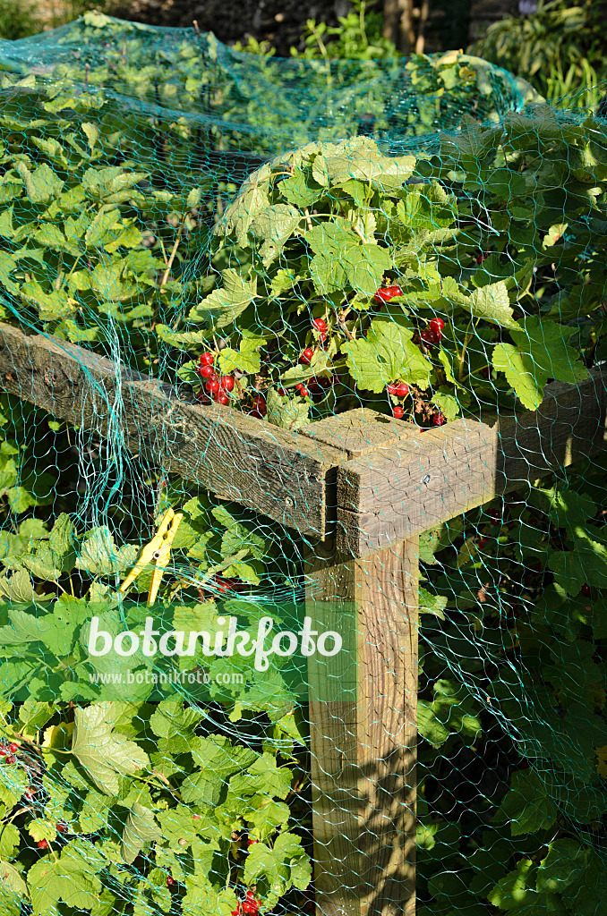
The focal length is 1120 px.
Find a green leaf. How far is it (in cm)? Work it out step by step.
Pixel: (105, 748)
Edges: (84, 709), (118, 791)
Apparent span = √((118 - 84)² + (791 - 709)²) = 89 px
Actual span ≈ 6.5 cm
Depth = focal length × actual span / apparent span = 1120 × 6.5 / 89 = 81.8 cm
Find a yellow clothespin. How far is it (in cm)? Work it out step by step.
Pixel: (156, 554)
Edges: (148, 604), (175, 512)
Apparent span = √((175 - 148)² + (604 - 512)²) = 96 px
Actual span ≈ 7.3 cm
Depth = focal length × actual span / apparent span = 1120 × 7.3 / 96 = 85.2 cm
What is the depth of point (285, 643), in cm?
81.2
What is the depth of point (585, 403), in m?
0.80
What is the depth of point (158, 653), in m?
0.85
